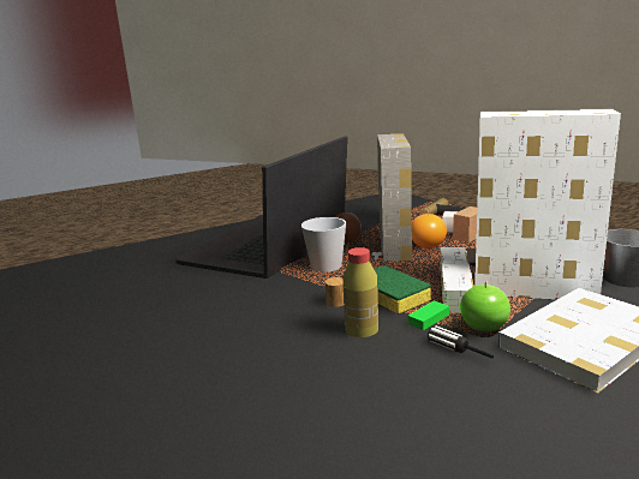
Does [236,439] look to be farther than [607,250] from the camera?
No

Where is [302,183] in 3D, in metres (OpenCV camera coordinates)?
(-0.034, -0.111, 1.045)

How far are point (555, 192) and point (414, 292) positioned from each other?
0.855ft

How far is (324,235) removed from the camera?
976 millimetres

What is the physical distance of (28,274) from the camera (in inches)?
43.36

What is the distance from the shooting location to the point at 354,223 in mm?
1122

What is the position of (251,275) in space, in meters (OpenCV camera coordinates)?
(-0.128, 0.068, 1.014)

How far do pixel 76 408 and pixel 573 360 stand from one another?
1.994 feet

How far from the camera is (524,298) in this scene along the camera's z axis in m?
0.86

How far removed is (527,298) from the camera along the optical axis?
857 millimetres

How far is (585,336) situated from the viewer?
0.69m

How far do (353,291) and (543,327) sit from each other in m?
0.26

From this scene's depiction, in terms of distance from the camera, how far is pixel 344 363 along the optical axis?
28.23 inches

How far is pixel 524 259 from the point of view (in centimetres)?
83.8

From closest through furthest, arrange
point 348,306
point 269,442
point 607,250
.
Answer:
point 269,442, point 348,306, point 607,250

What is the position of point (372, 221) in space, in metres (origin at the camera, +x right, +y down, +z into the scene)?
(0.130, -0.044, 1.289)

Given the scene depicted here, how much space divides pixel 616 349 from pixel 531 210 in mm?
240

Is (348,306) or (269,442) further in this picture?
(348,306)

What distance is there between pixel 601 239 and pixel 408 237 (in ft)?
1.12

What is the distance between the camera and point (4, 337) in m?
0.85

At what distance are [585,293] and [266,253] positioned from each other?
1.761ft

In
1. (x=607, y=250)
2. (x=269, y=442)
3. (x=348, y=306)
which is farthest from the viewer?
(x=607, y=250)

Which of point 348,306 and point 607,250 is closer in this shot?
point 348,306
